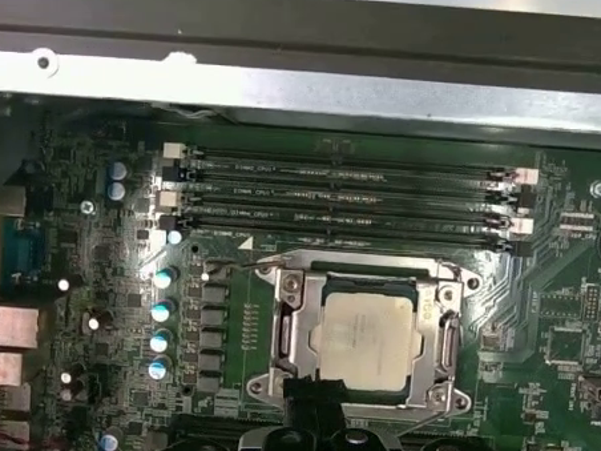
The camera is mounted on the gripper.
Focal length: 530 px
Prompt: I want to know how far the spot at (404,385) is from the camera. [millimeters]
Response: ~243 mm

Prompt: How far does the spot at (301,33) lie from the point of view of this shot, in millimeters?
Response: ~84 mm

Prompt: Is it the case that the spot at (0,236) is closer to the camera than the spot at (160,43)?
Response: no

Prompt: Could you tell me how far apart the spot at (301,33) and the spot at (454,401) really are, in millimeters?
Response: ~212 mm

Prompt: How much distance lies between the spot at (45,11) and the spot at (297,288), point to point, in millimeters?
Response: ~172 mm

